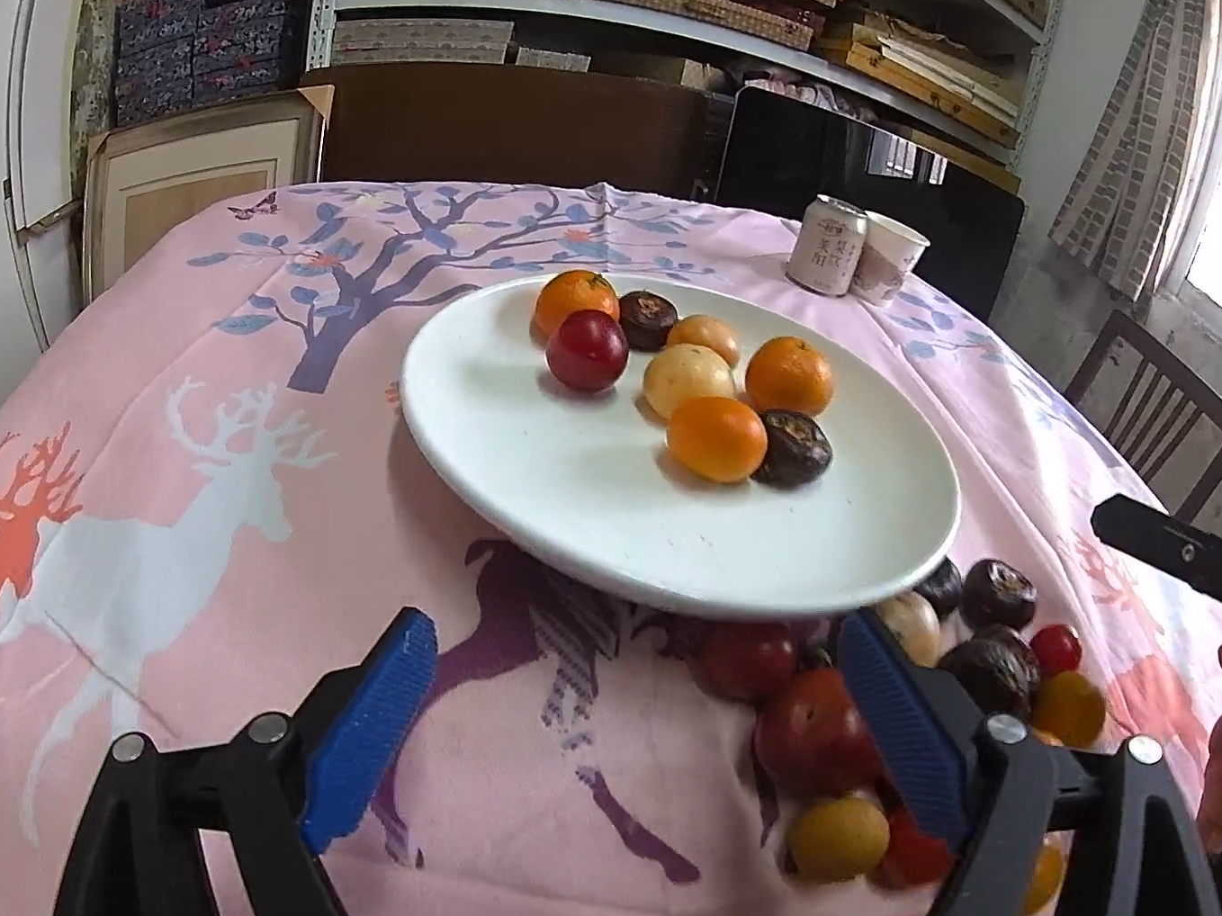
The width of the small red tomato near 587,352 is 3.7 cm.
Judging by eye, the small red tomato near 587,352 is 25.0 cm from the camera.
Relative to the camera, the white plate sits at a depth of 22.1 cm.
